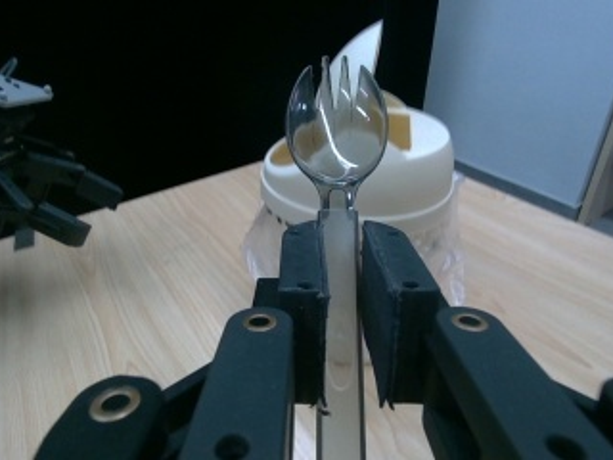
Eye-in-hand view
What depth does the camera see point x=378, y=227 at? Estimated at 10.8 cm.
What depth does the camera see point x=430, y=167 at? Estimated at 24.3 cm.
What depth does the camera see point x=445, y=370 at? Estimated at 6.5 cm.
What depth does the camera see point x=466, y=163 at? Estimated at 168.8 cm.
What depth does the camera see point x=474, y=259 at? Estimated at 41.6 cm.
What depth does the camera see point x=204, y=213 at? Estimated at 51.9 cm.
